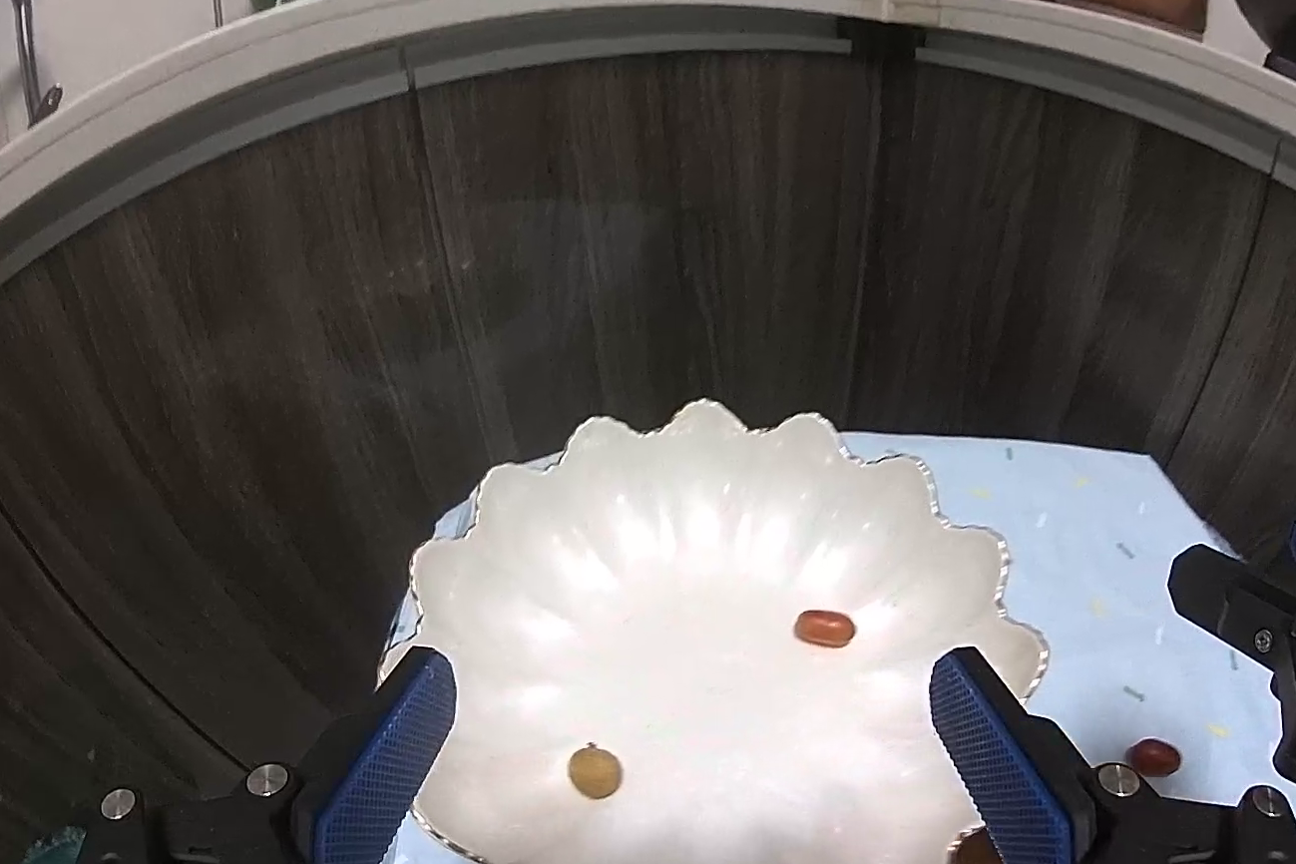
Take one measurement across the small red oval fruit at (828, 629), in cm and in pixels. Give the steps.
Real size ≈ 3.3 cm
Edge pixels: (794, 626), (856, 632)
Size in pixels = √((856 − 794)² + (632 − 626)²) = 62 px
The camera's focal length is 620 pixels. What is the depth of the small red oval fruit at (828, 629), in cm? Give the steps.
Distance from the camera = focal length × real size ÷ size in pixels = 620 × 3.3 ÷ 62 = 33.0 cm
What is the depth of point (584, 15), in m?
0.325
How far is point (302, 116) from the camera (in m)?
0.262
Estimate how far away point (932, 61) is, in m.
0.444
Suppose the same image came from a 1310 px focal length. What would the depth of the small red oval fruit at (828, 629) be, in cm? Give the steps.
Distance from the camera = focal length × real size ÷ size in pixels = 1310 × 3.3 ÷ 62 = 69.7 cm
